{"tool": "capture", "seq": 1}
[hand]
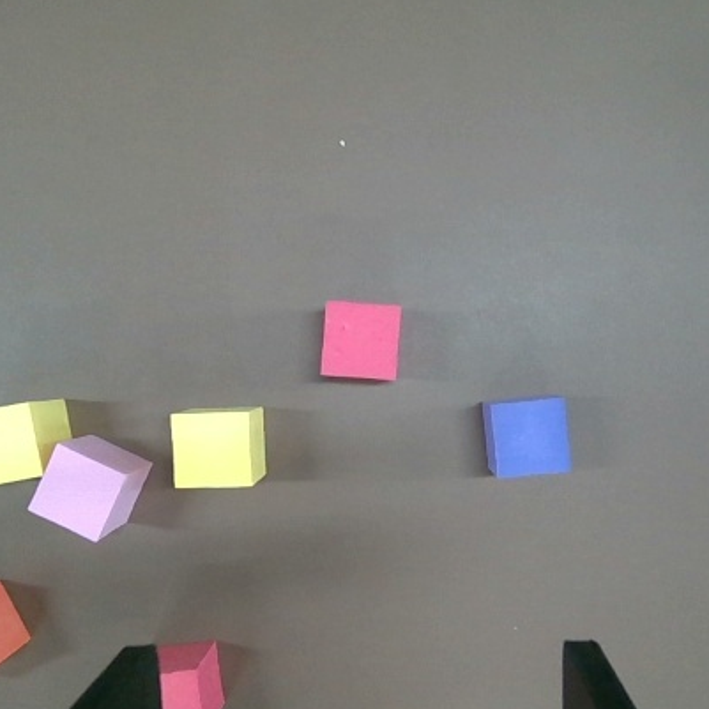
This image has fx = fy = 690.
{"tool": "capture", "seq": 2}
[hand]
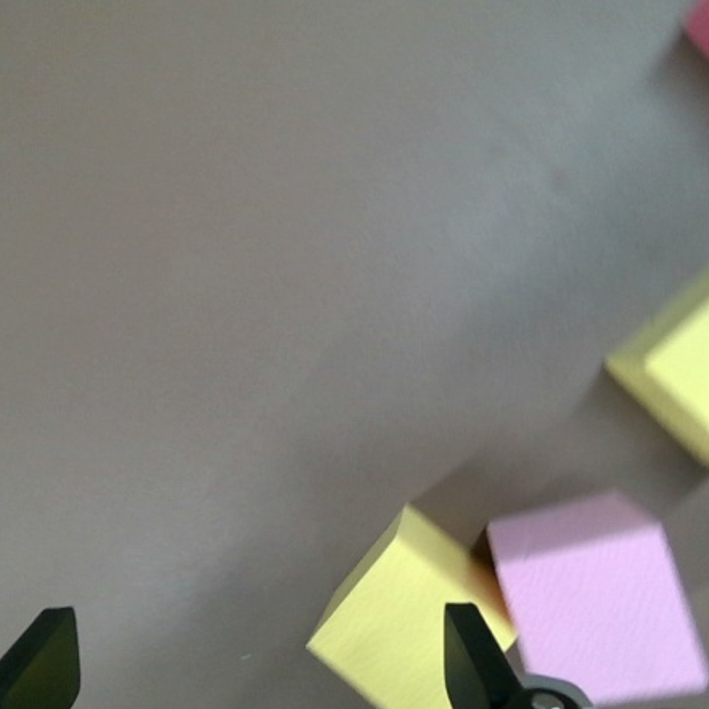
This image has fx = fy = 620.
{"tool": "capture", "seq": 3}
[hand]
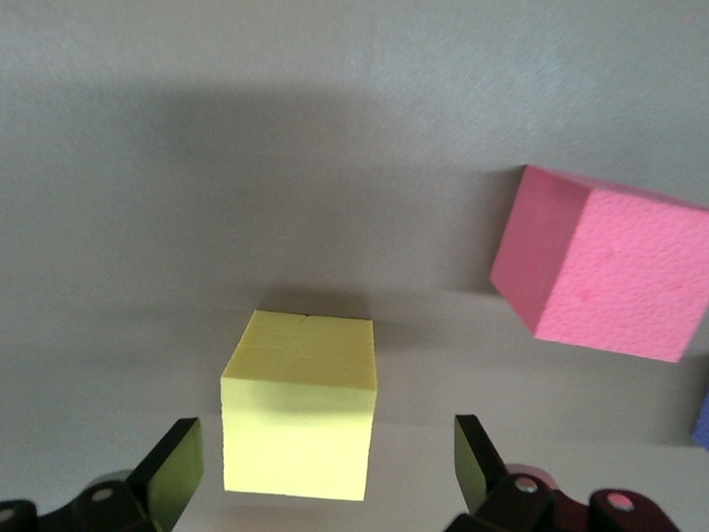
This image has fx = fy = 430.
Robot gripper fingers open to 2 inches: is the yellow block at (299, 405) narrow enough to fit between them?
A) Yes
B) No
B
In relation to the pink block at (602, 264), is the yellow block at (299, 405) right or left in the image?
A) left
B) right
A
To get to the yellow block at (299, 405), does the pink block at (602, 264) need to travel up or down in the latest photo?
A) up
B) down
B
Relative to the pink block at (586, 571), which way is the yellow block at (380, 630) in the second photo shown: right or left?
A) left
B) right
A
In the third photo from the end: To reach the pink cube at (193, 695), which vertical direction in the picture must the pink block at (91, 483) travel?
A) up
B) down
B
